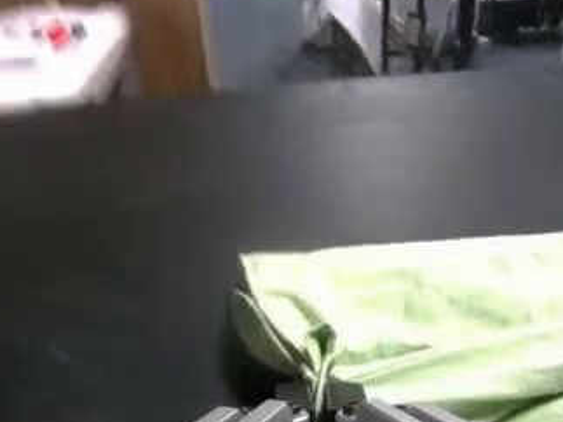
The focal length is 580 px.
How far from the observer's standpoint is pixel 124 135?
19.34 inches

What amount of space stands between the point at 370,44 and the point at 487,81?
2805 millimetres

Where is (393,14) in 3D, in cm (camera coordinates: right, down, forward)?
(64.6, -112.5, 338.8)

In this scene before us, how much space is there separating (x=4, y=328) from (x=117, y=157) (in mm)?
201

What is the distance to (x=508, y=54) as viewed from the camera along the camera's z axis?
3.490m

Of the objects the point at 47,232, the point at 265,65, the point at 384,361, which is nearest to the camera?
the point at 384,361

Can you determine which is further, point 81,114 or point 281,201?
point 81,114

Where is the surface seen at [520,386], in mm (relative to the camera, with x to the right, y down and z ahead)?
(100, 73, 231)

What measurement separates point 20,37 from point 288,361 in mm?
722

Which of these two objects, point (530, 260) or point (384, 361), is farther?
point (530, 260)

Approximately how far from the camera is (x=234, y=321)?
10.59 inches

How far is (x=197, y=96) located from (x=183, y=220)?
0.768 feet

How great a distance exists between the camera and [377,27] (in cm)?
332.2

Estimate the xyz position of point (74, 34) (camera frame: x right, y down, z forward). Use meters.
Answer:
(-0.293, -0.248, 0.834)

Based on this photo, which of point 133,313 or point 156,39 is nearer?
point 133,313

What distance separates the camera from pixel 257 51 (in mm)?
3973

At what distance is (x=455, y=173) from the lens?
1.295ft

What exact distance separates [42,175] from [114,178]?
5.7 cm

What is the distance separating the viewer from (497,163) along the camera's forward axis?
0.404 m

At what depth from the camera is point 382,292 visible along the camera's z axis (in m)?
0.281

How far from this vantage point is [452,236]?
12.86 inches

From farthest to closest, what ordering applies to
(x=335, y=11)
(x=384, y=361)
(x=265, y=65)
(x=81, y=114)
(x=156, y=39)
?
(x=265, y=65)
(x=335, y=11)
(x=156, y=39)
(x=81, y=114)
(x=384, y=361)

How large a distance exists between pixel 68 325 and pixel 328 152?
0.763 feet
